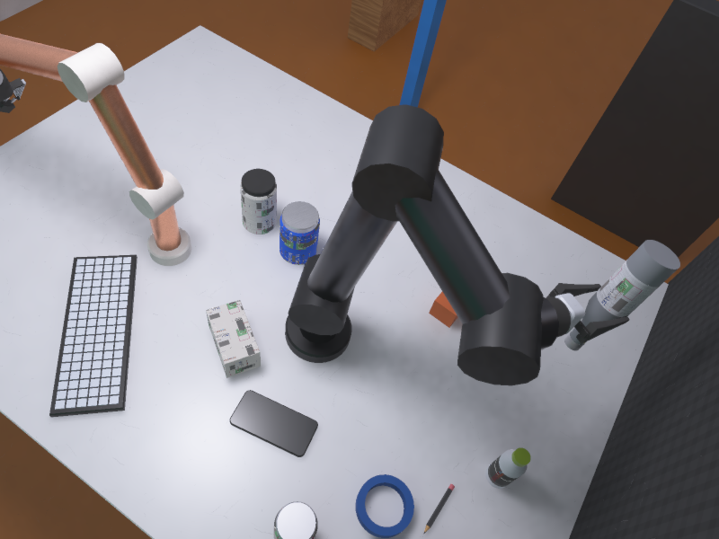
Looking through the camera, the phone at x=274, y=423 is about 109.5 cm away.
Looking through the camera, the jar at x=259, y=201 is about 124.8 cm away.
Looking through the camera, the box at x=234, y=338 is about 111.9 cm away.
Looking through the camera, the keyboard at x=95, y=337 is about 114.0 cm away.
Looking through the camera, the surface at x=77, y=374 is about 109.0 cm away.
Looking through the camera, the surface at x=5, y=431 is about 161.5 cm away.
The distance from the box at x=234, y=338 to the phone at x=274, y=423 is 18.4 cm.
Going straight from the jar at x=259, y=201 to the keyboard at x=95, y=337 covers 43.6 cm.
